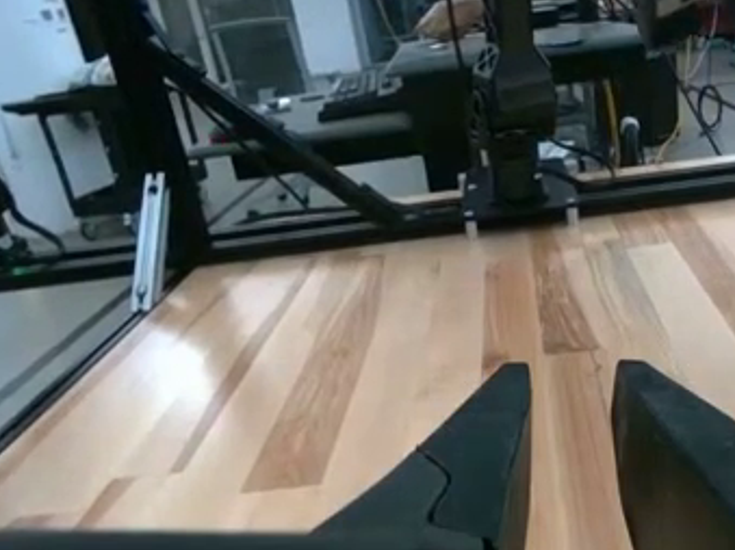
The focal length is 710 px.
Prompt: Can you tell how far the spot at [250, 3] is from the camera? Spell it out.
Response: three hundred eighty-eight centimetres

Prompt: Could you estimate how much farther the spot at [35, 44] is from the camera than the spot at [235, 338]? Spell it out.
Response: two hundred seventy-one centimetres

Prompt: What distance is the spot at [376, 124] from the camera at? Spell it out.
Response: one hundred eighteen centimetres

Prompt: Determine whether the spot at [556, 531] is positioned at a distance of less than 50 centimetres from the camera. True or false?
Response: true

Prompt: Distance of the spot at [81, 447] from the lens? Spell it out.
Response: fifty centimetres

